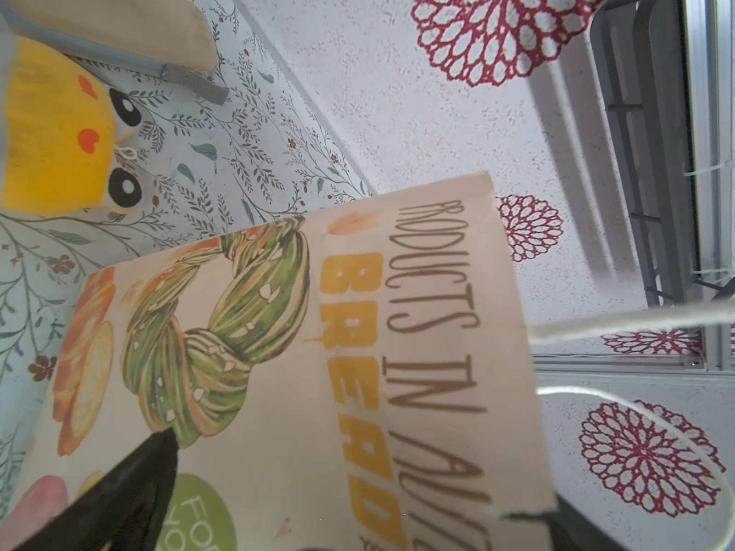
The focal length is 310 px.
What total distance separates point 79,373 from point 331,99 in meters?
0.503

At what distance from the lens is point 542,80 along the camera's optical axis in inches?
17.81

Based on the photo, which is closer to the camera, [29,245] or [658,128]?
[29,245]

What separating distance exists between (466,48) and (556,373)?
797mm

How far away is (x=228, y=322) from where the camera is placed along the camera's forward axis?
0.426 feet

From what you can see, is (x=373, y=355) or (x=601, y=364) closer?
(x=373, y=355)

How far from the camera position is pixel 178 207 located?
0.976ft

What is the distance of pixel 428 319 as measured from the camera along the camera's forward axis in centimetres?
9.2

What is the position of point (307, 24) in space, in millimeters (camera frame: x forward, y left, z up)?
(445, 90, 347)

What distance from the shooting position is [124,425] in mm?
133

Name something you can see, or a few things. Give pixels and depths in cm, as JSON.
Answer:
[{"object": "printed bag wall", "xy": [286, 357], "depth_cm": 11.2}, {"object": "yellow plush toy", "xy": [25, 124], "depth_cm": 15.6}, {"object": "beige pouch", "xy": [120, 34], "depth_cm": 24.1}]

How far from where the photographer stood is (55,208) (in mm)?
183

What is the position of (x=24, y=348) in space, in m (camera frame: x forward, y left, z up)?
(0.191, 0.252, -0.051)

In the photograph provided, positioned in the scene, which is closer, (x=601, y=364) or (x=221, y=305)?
(x=221, y=305)

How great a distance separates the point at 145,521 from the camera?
71 millimetres

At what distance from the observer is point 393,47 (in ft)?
1.482

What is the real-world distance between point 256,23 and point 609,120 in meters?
0.461

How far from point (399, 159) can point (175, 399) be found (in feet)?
1.775
